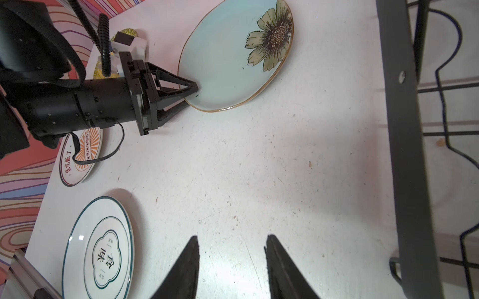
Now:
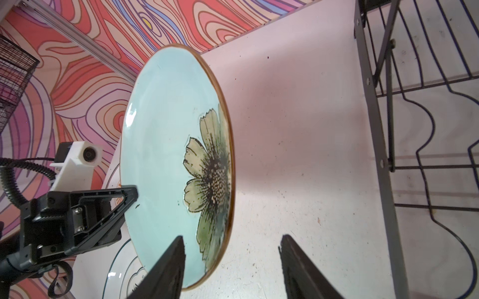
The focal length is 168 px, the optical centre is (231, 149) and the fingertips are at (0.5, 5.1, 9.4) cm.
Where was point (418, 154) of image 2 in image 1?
[438, 74]
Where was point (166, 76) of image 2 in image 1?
out of view
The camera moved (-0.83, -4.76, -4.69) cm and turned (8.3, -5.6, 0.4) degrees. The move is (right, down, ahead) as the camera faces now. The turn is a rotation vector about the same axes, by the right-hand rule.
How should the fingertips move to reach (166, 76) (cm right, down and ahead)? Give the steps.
In image 1: out of view, so can't triangulate
Depth by eye ≈ 15.1 cm
Right of the camera ≈ -5.9 cm
Down from the camera ≈ -6.1 cm
From the fingertips = (right, down, depth) - fingertips = (-5.9, -6.1, 15.1) - (0.5, 5.1, 9.4) = (-6.4, -11.2, 5.7) cm
Is that point where the fingertips would close? no
